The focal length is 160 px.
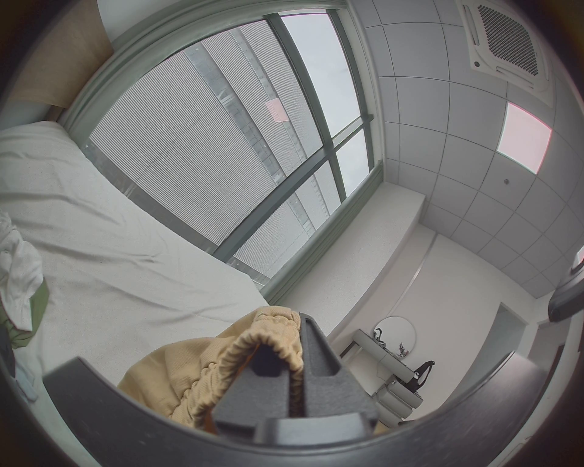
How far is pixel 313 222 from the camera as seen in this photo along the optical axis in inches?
77.75

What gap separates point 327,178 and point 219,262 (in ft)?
4.854

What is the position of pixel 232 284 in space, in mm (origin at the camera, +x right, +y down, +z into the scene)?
(-420, 361, 1060)

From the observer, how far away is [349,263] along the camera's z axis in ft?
6.539

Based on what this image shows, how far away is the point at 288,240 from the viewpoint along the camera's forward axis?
1.840m

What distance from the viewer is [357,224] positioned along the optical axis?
2244 millimetres

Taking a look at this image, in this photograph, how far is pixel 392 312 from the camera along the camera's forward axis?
198.7 centimetres

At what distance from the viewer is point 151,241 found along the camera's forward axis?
1.987 ft

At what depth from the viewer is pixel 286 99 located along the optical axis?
1.107 metres

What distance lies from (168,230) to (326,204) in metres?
1.735

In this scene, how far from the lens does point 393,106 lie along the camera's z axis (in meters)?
1.369

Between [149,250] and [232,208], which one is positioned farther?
[232,208]

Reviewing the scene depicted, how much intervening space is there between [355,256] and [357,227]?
0.458 metres

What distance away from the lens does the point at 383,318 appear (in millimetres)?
1998

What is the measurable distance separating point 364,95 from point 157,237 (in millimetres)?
2651

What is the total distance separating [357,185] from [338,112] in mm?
1104

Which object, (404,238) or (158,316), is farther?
(404,238)

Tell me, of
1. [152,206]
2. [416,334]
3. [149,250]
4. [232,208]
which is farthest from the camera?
[416,334]

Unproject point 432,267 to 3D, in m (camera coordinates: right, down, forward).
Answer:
(2.363, 0.556, 2.033)

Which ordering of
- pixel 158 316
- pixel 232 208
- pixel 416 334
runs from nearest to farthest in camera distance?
1. pixel 158 316
2. pixel 232 208
3. pixel 416 334

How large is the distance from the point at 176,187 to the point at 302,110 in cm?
127.6

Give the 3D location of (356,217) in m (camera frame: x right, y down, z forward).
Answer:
(1.011, -0.255, 2.311)

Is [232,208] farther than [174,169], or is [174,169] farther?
[232,208]
